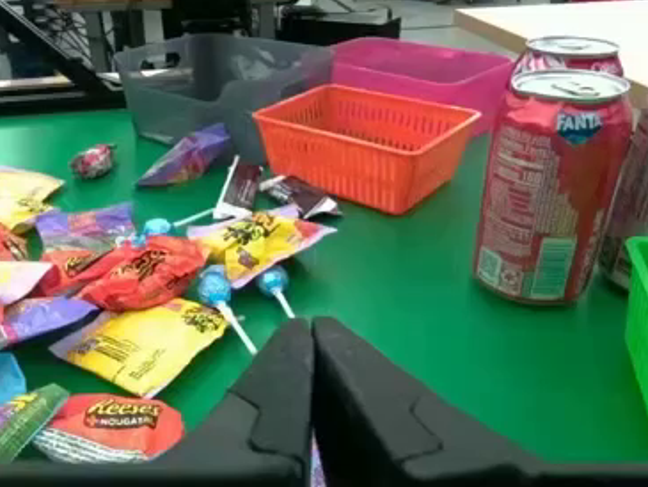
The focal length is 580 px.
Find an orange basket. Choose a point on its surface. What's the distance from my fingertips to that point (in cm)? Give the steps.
Where the fingertips would meet: at (306, 355), depth ≈ 10.9 cm
Orange basket: at (352, 144), depth ≈ 40.4 cm
Forward = object depth - fingertip depth = 40.4 - 10.9 = 29.5 cm
Right of the fingertips ≈ 6.1 cm
Down from the fingertips ≈ -9.7 cm
Total distance = sqrt(forward^2 + right^2 + down^2) = sqrt(29.5^2 + 6.1^2 + (-9.7)^2) = 31.6 cm
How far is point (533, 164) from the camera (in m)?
0.290
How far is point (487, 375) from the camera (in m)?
0.287
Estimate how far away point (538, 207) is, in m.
0.298
